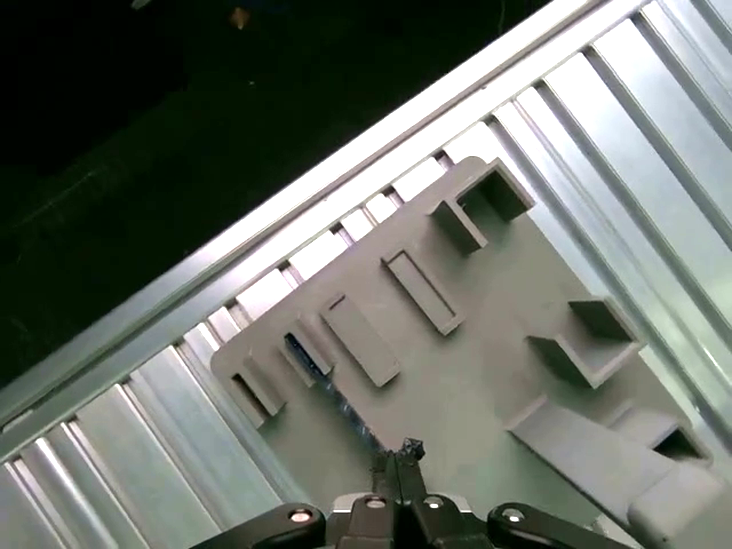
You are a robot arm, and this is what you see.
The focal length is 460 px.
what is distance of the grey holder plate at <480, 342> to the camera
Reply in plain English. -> As far as I can tell, the grey holder plate at <480, 342> is 269 mm from the camera.
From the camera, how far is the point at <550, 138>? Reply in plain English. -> The point at <550, 138> sits 285 mm from the camera.
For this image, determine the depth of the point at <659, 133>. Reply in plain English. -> In this image, the depth of the point at <659, 133> is roughly 286 mm.
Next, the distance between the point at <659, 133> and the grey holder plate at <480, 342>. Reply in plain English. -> The segment joining the point at <659, 133> and the grey holder plate at <480, 342> has a length of 178 mm.
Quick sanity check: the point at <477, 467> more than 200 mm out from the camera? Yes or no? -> yes
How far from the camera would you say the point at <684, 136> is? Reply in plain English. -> The point at <684, 136> has a depth from the camera of 286 mm.
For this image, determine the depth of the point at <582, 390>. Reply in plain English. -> The depth of the point at <582, 390> is 270 mm.
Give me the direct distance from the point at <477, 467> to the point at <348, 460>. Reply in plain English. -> The distance of the point at <477, 467> from the point at <348, 460> is about 77 mm.
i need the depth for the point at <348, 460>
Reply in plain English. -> Along the camera's viewing axis, the point at <348, 460> is 266 mm out.
